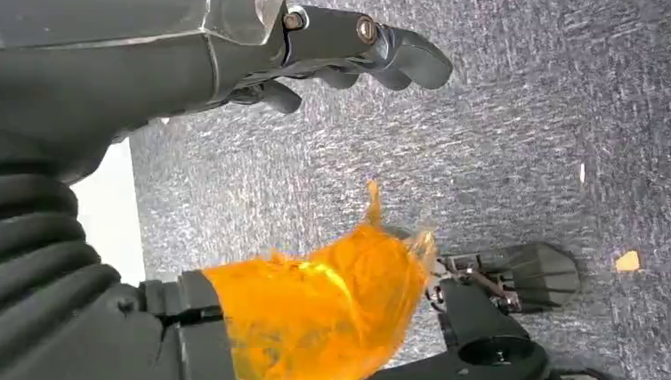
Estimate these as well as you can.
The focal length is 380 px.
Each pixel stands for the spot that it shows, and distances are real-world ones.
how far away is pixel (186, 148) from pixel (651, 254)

106.3 centimetres.

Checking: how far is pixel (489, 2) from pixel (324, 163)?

41.5 centimetres.

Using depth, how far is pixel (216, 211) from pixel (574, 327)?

84.3 centimetres.

